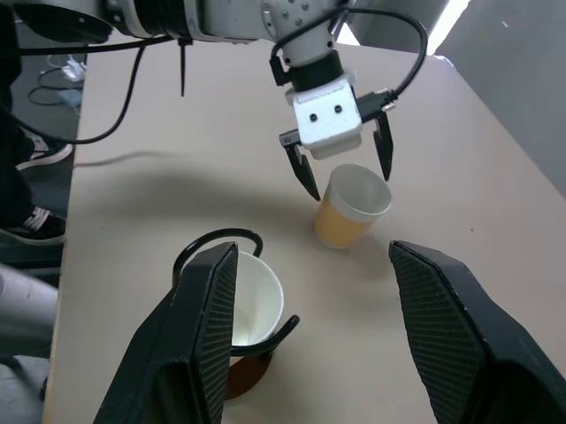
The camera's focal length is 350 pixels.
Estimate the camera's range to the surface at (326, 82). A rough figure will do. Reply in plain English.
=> The surface at (326, 82) sits about 281mm away.
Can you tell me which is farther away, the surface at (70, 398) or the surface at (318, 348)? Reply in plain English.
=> I think the surface at (318, 348).
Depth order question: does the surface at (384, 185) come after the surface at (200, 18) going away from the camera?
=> yes
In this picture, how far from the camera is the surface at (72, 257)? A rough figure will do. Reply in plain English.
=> It's 334mm away.
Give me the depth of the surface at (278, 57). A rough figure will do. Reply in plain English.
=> Depth: 298mm.
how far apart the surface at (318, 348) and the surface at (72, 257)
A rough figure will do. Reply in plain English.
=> My estimate is 253mm.
